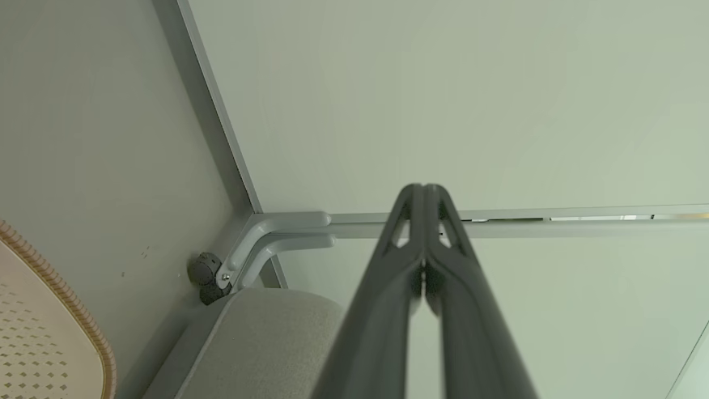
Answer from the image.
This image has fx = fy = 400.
The camera is separated from the point at 164,50 by 77 centimetres.
For the point at 57,379 versus the point at 437,117, the deeper object is the point at 437,117.
The camera's distance to the point at 216,81 comes out to 79 centimetres.
Comparing the point at 266,236 with the point at 528,109, the nearer to the camera is the point at 528,109.
The point at 125,114 lies at roughly 69 centimetres from the camera.
